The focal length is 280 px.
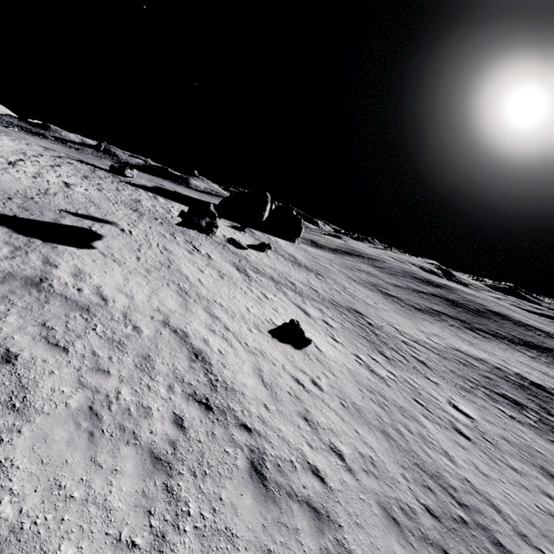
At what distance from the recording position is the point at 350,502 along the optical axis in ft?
24.8

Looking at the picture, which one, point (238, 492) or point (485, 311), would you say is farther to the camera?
point (485, 311)

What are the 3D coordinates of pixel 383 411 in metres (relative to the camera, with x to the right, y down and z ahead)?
(5.05, 6.36, 13.08)

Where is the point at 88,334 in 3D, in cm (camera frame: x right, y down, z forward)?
(-565, 173, 831)

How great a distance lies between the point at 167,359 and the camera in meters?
9.05

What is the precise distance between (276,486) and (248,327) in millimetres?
7908

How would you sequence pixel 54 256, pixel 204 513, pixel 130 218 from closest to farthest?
pixel 204 513 < pixel 54 256 < pixel 130 218

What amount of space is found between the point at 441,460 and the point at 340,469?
237 inches

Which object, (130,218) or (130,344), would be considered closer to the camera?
(130,344)

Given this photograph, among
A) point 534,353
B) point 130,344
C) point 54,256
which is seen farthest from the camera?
point 534,353

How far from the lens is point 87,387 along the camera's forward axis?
266 inches

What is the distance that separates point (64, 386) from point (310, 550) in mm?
6611

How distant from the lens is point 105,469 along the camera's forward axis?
5398mm

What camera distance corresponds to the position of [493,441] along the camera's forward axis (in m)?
15.1

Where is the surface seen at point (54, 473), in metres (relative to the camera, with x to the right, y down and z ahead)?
(-3.98, 3.50, 4.95)

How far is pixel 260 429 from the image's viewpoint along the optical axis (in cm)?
838

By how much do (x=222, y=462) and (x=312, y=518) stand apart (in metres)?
2.52

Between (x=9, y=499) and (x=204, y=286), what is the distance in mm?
12245

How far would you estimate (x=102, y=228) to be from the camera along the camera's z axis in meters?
16.5

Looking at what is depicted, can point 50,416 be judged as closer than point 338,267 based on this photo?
Yes

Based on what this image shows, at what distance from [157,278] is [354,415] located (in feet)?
36.8

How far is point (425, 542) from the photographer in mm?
7578

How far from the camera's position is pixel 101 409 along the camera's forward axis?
643 centimetres
